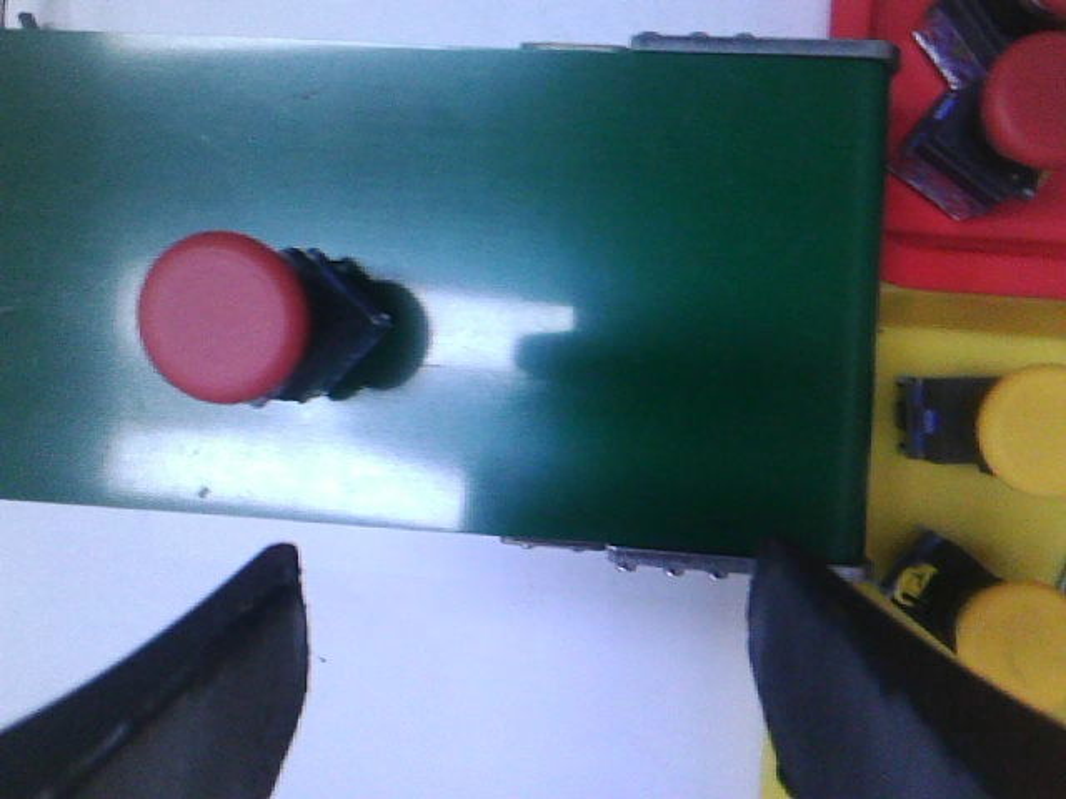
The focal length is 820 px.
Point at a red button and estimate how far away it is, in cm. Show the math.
Position in the image: (224, 320)
Opposite edges: (139, 317), (308, 317)
Size in the image = 308 - 139 = 169 px
True size ~ 3.9 cm
Distance = focal length * true size / size in the image = 820 * 3.9 / 169 = 18.9 cm
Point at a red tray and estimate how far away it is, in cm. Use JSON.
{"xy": [1008, 250], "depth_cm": 29.2}
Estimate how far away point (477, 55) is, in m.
0.25
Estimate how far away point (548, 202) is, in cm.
24.8
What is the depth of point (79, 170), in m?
0.26
